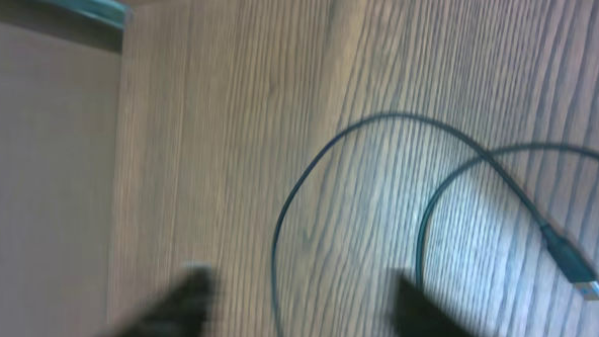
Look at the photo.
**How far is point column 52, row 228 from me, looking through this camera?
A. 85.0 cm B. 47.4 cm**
B

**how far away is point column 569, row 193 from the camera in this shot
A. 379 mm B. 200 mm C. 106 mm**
B

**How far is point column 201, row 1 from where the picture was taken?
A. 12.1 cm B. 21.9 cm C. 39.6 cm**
C

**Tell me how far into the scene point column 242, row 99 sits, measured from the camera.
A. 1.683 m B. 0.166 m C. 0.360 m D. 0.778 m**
C

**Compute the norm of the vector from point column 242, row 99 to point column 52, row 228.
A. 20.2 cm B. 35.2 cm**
B

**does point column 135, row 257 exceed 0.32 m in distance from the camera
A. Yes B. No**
A

